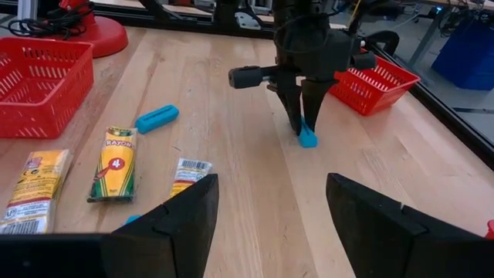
Q: If both were identical tools, which would look larger to this wrist camera, the yellow crayon packet at pixel column 29, row 213 or the light-blue eraser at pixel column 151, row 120?
A: the yellow crayon packet
Q: Would the light-blue eraser sit on the right once the photo is rotated through 180 degrees?
A: yes
Q: Suppose a radar at the camera lens pinged once. Would the echo off the light-blue eraser arrive before the echo off the yellow crayon packet at pixel column 29, row 213?
A: no
Q: Is the yellow crayon packet at pixel column 29, row 213's pixel x-coordinate greater than half the image width?
A: no
Q: From the camera's view, which way should the yellow crayon packet at pixel column 29, row 213 not be slid if it is meant to get closer to the light-blue eraser sideways: left or right?
A: left
Q: If the screen darkens row by row starting at the top, which of the light-blue eraser or the yellow crayon packet at pixel column 29, row 213 goes dark first?
A: the light-blue eraser
